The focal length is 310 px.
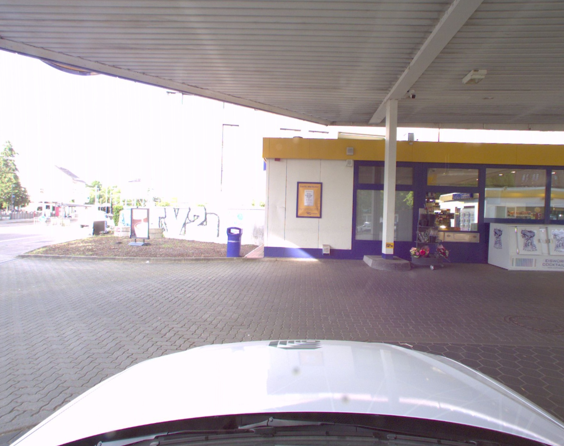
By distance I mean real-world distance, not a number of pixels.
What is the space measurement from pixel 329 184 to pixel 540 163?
606cm

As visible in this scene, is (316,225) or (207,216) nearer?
(316,225)

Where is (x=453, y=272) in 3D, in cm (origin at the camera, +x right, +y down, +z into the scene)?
(425, 120, 766)

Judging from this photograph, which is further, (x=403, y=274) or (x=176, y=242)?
(x=176, y=242)

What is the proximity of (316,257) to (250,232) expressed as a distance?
18.5ft

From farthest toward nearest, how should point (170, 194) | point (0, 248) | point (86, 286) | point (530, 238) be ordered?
point (170, 194) > point (0, 248) > point (530, 238) > point (86, 286)

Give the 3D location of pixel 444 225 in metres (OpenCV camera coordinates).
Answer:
(5.92, 0.08, 11.25)

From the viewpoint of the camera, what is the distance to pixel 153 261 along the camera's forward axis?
31.8 feet

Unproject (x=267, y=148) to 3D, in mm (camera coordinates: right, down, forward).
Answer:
(-410, -2163, 9279)

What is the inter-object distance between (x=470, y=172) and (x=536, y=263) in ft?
12.0

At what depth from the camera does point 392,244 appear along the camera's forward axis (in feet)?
30.2

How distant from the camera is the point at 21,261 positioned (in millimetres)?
10709

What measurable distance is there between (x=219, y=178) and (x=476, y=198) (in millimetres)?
33604

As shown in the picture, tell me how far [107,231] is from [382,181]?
20.0 m

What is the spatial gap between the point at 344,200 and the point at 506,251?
14.7 ft

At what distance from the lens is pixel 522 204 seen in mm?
13538

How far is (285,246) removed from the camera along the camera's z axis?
9.39m

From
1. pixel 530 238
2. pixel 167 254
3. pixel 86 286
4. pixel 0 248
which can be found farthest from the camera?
pixel 0 248

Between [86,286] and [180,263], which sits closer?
[86,286]

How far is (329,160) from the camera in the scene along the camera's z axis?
365 inches

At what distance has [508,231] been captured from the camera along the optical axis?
8176 mm

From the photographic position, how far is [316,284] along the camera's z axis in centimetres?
647

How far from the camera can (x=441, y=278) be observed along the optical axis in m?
7.01
